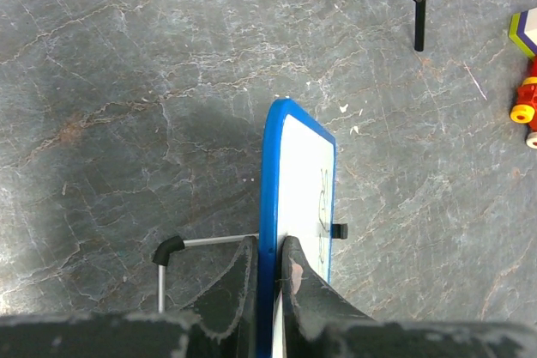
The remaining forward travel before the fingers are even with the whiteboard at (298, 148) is 2.8 cm.
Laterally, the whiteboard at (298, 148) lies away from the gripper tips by 1.1 cm to the right.
